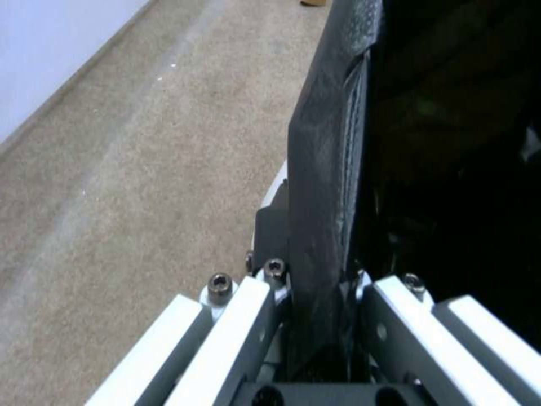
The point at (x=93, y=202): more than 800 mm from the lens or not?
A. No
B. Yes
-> A
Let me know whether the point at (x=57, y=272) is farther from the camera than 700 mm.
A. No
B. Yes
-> A
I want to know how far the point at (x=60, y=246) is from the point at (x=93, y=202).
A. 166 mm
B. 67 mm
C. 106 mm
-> B
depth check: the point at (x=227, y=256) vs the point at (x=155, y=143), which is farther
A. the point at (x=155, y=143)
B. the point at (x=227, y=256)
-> A
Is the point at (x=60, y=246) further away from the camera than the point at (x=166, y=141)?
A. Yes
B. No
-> B
